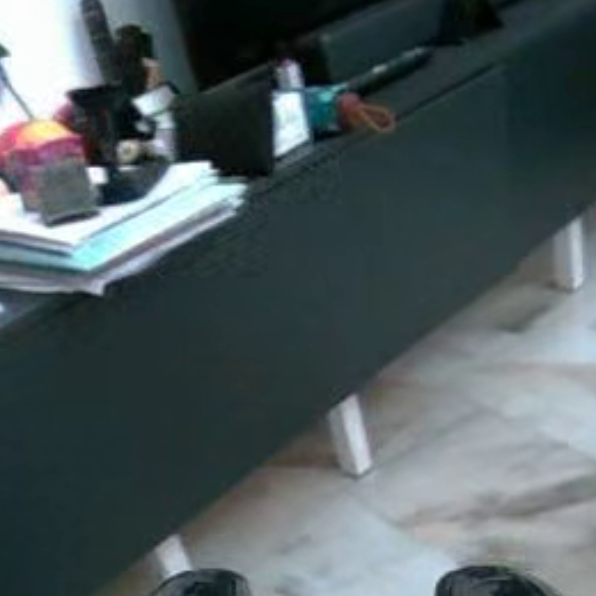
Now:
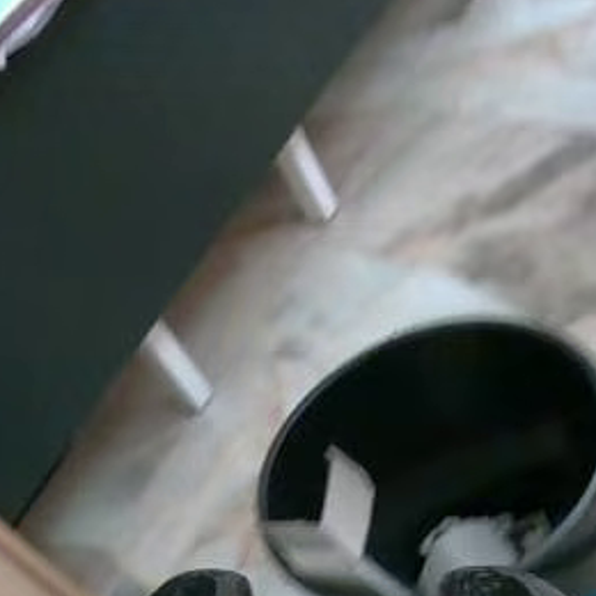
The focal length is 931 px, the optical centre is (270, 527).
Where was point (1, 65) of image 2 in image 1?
[98, 291]
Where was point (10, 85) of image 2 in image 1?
[101, 307]
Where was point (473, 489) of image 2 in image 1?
out of view
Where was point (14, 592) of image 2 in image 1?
out of view
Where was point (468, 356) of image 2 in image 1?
out of view
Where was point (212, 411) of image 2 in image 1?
out of view
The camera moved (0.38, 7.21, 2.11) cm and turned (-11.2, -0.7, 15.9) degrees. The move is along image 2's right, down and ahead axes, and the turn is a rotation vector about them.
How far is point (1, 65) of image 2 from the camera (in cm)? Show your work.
Same point in image 1: (98, 291)
Lens distortion: small
With the camera's turn undone = (98, 291) rotated by (11.2, 0.7, -15.9) degrees = (11, 148)
Disparity in y = 148 − 65 = 83 px
Pixels from centre = 148 − 527 = -379 px
Depth = (focal length × move down − pixels from centre × move ahead) ÷ disparity = (931 × 7.21 − (-379) × 2.11) ÷ 83 = (6712.51 − (-799.69)) ÷ 83 = 7512.2 ÷ 83 = 90.5 cm
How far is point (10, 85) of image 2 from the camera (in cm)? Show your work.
Same point in image 1: (101, 307)
Lens distortion: small
With the camera's turn undone = (101, 307) rotated by (11.2, 0.7, -15.9) degrees = (19, 165)
Disparity in y = 165 − 85 = 80 px
Pixels from centre = 165 − 527 = -362 px
Depth = (focal length × move down − pixels from centre × move ahead) ÷ disparity = (931 × 7.21 − (-362) × 2.11) ÷ 80 = (6712.51 − (-763.82)) ÷ 80 = 7476.33 ÷ 80 = 93.5 cm
